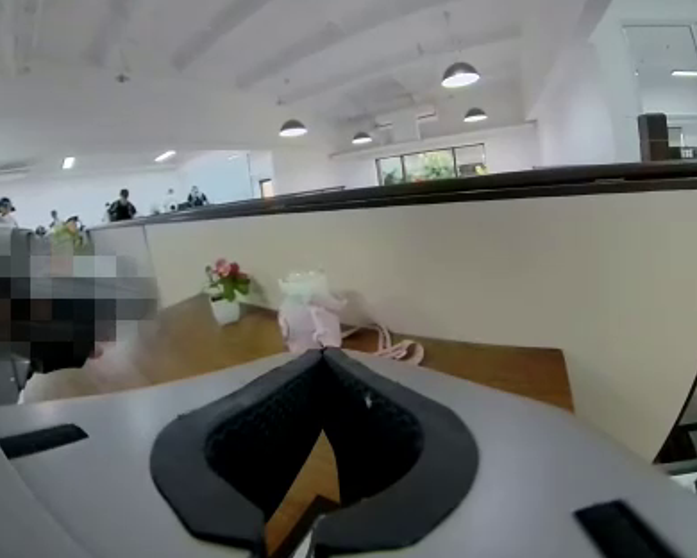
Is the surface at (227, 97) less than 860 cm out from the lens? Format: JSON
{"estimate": true}
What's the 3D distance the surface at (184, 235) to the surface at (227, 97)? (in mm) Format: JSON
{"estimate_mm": 4661}
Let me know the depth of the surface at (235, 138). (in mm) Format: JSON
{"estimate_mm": 4250}
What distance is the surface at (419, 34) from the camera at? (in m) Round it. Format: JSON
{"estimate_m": 2.96}
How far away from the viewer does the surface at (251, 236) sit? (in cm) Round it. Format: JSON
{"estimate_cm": 67}
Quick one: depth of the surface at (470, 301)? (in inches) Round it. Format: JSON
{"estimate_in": 18}
